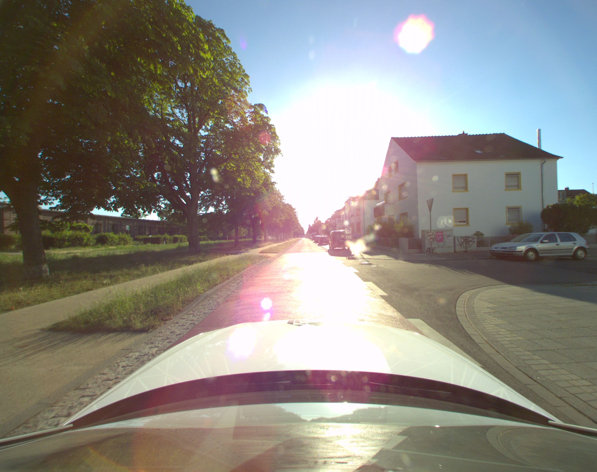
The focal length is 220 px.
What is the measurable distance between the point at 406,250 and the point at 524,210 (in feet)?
41.1

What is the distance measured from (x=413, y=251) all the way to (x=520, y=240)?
5483 millimetres

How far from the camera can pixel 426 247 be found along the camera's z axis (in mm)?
15367

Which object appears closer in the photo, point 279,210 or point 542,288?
point 542,288

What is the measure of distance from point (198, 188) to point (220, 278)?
1256cm

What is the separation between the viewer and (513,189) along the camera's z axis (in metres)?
19.1

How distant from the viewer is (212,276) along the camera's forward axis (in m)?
7.59

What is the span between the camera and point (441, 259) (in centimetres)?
1290

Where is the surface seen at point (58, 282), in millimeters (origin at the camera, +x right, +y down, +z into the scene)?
(-7419, 1431, 6785)

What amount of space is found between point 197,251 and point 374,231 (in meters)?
16.0

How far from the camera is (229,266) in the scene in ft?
31.9

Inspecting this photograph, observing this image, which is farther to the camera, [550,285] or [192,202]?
[192,202]

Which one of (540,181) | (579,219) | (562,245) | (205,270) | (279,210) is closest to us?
(205,270)

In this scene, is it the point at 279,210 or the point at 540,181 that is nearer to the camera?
the point at 540,181

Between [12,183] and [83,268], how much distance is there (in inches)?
170

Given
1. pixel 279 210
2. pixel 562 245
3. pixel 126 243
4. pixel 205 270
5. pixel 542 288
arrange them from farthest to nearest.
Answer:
pixel 126 243, pixel 279 210, pixel 562 245, pixel 205 270, pixel 542 288

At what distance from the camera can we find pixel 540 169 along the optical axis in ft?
62.7

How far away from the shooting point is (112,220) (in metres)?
53.7

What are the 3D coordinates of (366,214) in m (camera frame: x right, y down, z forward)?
(10.95, -3.44, 38.29)

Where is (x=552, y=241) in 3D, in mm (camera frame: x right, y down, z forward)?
(12569, 335, 11241)

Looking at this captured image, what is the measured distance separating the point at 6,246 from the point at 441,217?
2019 inches

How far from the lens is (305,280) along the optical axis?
23.1 ft

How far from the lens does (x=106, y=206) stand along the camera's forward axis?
10.00m
